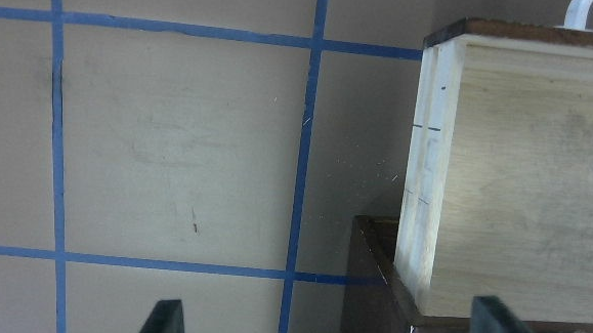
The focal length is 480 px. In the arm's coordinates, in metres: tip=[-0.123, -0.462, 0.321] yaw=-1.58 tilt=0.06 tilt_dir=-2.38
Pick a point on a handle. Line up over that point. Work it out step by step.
Handle: at (575, 12)
Going straight down, the gripper lands at: (297, 144)
Gap right in the image ≈ 0.176 m
Gap up in the image ≈ 0.106 m
Image right, in the arm's axes = (cos(yaw), sin(yaw)) = (cos(-1.58), sin(-1.58)) = (-0.009, -1.000)
Image up, in the arm's axes = (-sin(yaw), cos(yaw)) = (1.000, -0.009)
Move = gap right × image right + gap up × image up = 0.176 × (-0.009, -1.000) + 0.106 × (1.000, -0.009) = (0.104, -0.177) m
Goal = tip + move = (-0.123, -0.462) + (0.104, -0.177) = (-0.019, -0.639) m
Distance to move = √(0.104² + (-0.177)²) = 0.205 m
Lined up to begin with (within 0.02 m)? 0.205 ≥ 0.02, so no
